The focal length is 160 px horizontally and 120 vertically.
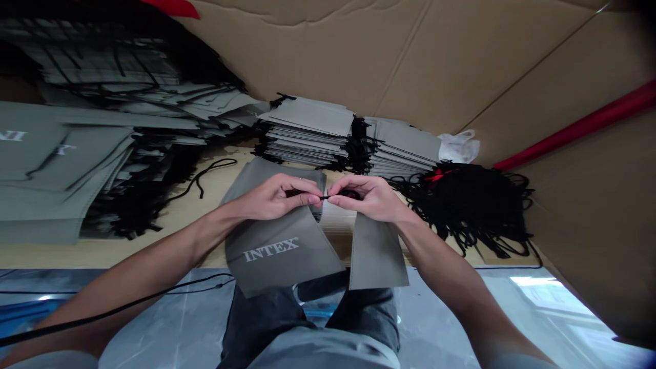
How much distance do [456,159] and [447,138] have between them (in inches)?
4.22

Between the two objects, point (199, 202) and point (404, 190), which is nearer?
point (199, 202)

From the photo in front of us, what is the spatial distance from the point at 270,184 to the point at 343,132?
23.4 cm

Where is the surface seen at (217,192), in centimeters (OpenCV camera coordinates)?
(-24.0, 2.0, 35.3)

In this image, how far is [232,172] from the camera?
399 millimetres

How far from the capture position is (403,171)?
1.481 ft

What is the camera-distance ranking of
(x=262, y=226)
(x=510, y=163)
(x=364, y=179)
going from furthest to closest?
(x=510, y=163) > (x=262, y=226) > (x=364, y=179)

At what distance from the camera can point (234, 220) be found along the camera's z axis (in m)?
0.218

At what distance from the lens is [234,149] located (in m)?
0.461

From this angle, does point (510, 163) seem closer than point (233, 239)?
No

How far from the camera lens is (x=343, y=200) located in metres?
0.226

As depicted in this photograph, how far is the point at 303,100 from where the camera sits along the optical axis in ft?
1.391

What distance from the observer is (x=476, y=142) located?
0.541 m

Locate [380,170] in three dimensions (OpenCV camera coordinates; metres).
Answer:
(0.148, -0.056, 0.438)

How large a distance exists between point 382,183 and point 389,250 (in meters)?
0.176

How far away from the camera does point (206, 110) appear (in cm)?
32.8

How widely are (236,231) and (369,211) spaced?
230mm

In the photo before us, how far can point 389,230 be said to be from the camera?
1.055 ft

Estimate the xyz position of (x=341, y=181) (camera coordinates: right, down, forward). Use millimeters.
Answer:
(23, -8, 236)

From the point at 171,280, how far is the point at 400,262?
360 mm

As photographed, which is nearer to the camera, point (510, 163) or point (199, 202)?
point (199, 202)

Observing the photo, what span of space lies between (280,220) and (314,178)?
0.188m

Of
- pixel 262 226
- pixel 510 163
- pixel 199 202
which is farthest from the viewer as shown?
pixel 510 163
